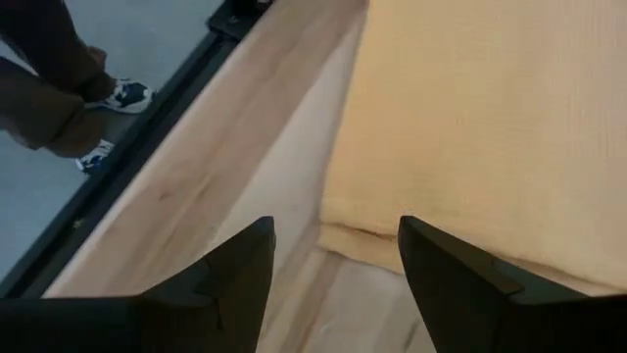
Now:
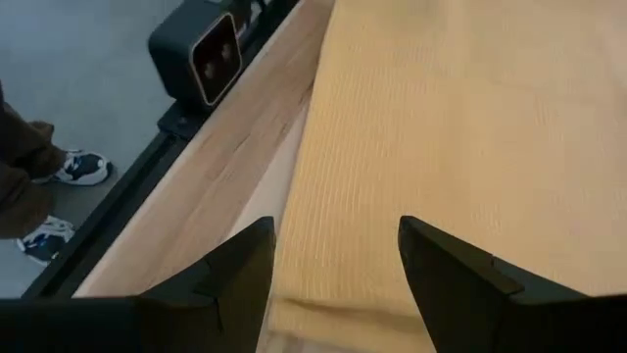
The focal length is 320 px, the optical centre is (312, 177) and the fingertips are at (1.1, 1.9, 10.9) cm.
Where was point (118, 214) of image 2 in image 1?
[158, 126]
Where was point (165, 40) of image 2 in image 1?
out of view
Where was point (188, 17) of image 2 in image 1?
out of view
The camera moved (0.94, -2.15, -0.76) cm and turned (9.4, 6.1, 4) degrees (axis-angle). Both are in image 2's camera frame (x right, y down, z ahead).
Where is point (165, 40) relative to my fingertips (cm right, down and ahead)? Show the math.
Same point in image 1: out of view, so can't triangulate
Depth by eye ≈ 17.1 cm
Right of the camera ≈ -8.0 cm
Down from the camera ≈ -7.4 cm
From the fingertips = (right, down, depth) - fingertips = (-8.0, -7.4, 17.1) - (1.1, 1.9, 10.9) = (-9.1, -9.3, 6.2) cm
If I closed now, would that point be between the fingertips? no
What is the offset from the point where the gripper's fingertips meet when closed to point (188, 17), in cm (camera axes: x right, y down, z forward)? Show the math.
Same point in image 1: out of view, so can't triangulate
Depth by eye ≈ 18.0 cm
Right of the camera = (x - centre x) * depth / focal length = (188 - 312) * 18.0 / 320 = -7.0 cm
Down from the camera = (y - centre y) * depth / focal length = (17 - 177) * 18.0 / 320 = -9.0 cm
From the fingertips = (right, down, depth) - fingertips = (-7.0, -9.0, 18.0) - (1.1, 1.9, 10.9) = (-8.1, -10.9, 7.1) cm
If I closed now, would that point be between the fingertips? no
